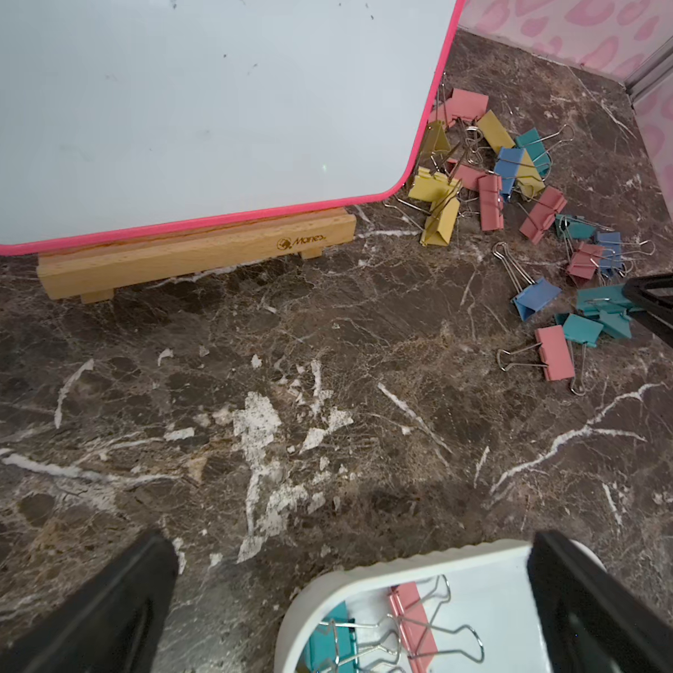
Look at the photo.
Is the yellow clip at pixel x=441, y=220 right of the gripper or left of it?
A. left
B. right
B
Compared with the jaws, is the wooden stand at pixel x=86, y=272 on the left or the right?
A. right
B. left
B
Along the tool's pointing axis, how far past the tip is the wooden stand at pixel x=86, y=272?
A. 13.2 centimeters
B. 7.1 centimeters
A
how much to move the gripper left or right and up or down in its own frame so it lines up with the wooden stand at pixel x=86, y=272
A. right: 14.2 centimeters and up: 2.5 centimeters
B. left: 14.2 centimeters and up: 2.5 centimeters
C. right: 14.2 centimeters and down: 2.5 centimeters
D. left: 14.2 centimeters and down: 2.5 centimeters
B
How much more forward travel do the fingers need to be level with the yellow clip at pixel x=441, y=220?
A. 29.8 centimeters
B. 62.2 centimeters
A
